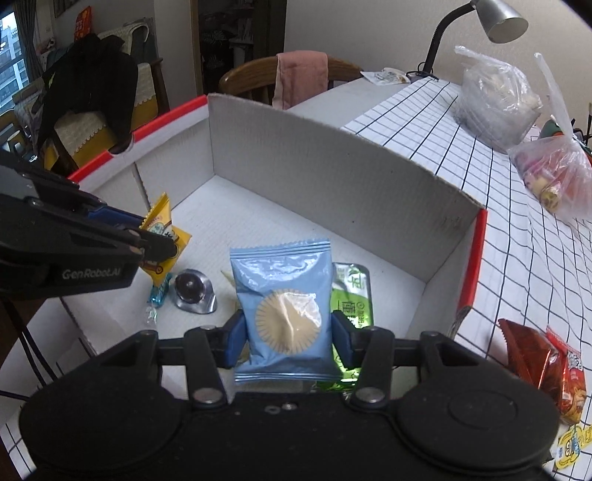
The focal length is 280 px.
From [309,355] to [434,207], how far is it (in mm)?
148

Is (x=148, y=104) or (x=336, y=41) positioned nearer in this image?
(x=336, y=41)

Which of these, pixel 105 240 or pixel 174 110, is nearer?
pixel 105 240

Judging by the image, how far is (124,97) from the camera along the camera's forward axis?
117.0cm

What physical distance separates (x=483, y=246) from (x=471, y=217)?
4.0cm

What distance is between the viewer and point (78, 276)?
76mm

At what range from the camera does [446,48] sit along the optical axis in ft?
1.987

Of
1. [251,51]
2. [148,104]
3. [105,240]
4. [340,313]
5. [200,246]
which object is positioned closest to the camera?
[105,240]

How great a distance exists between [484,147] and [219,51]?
320.5 centimetres

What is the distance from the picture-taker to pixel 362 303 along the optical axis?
21.0 centimetres

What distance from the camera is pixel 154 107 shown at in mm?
1454

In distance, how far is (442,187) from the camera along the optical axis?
178 millimetres

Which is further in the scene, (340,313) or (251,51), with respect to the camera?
(251,51)

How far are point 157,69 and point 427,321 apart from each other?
1.911 m

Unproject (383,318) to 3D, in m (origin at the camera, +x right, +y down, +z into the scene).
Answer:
(0.080, 0.058, 0.226)

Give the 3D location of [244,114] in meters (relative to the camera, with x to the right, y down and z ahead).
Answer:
(-0.044, -0.131, 0.238)

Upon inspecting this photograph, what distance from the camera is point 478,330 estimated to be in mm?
221

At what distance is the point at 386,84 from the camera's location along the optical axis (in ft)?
1.979

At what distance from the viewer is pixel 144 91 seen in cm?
131.8

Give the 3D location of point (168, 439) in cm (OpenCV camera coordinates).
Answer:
(-2.3, 3.6, 4.0)

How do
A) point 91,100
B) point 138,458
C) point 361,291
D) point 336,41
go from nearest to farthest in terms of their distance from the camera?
point 138,458
point 361,291
point 336,41
point 91,100

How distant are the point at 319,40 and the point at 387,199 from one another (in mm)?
1034

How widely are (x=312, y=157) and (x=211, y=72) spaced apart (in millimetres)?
3256
